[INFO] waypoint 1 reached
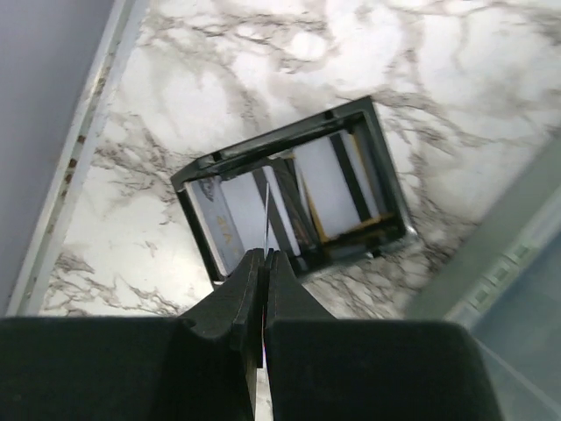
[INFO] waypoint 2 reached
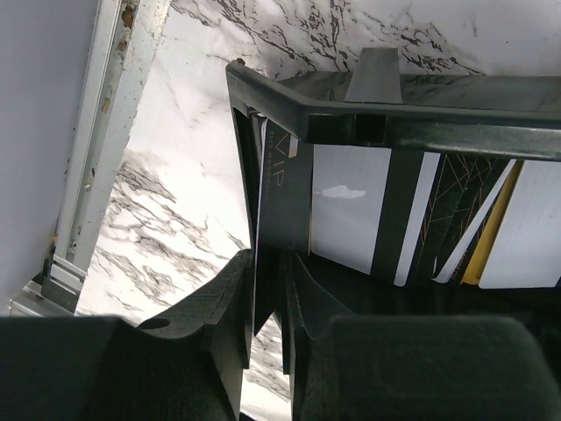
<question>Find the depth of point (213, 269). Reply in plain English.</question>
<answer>I'd estimate 9.8 inches.</answer>
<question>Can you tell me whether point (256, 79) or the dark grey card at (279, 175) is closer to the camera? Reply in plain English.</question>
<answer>Point (256, 79) is closest.</answer>
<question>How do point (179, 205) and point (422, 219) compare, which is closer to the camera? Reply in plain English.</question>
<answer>It's point (422, 219).</answer>
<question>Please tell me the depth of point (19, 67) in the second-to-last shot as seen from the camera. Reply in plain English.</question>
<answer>It's 11.1 inches away.</answer>
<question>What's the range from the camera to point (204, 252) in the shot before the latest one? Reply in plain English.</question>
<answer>It's about 11.5 inches away.</answer>
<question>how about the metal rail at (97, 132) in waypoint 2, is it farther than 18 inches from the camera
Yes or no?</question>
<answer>no</answer>
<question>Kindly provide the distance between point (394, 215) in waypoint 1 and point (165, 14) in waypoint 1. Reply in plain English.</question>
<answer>About 11.0 inches, straight-line.</answer>
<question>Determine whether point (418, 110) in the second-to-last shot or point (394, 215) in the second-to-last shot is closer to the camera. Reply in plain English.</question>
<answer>It looks like point (394, 215) in the second-to-last shot is nearer.</answer>
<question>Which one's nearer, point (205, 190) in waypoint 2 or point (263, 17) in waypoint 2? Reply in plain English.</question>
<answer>Point (263, 17) in waypoint 2.</answer>
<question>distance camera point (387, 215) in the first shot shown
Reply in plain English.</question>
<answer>It's 12.4 inches away.</answer>
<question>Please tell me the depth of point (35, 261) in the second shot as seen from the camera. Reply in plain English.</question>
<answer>13.1 inches or so.</answer>
